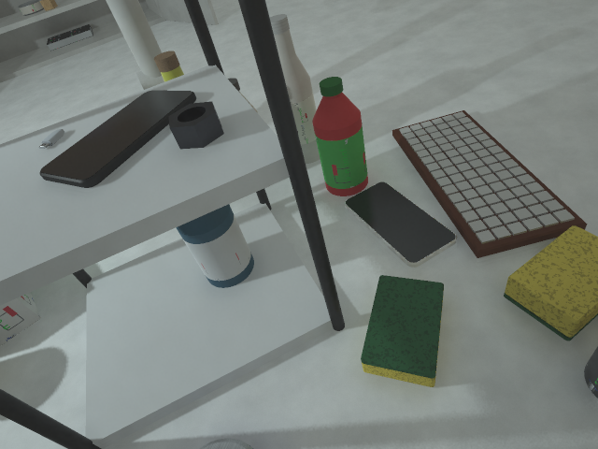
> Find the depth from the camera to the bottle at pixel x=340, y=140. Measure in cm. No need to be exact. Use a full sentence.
The camera is separated from the bottle at pixel x=340, y=140 by 52 centimeters.
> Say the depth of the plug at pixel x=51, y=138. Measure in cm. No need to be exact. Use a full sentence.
The plug at pixel x=51, y=138 has a depth from the camera of 38 centimeters.
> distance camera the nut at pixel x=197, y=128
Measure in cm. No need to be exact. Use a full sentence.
In camera coordinates, the nut at pixel x=197, y=128 has a depth of 30 centimeters.
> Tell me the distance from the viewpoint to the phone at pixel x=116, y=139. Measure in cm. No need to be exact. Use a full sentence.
Looking through the camera, the phone at pixel x=116, y=139 is about 34 centimeters away.
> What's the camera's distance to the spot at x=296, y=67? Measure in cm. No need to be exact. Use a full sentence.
The camera is separated from the spot at x=296, y=67 by 57 centimeters.
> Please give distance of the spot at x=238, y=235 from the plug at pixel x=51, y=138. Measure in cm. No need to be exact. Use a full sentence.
distance from the spot at x=238, y=235 to the plug at pixel x=51, y=138 is roughly 21 centimeters
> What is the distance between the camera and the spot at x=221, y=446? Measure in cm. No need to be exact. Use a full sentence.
The photo places the spot at x=221, y=446 at a depth of 34 centimeters.
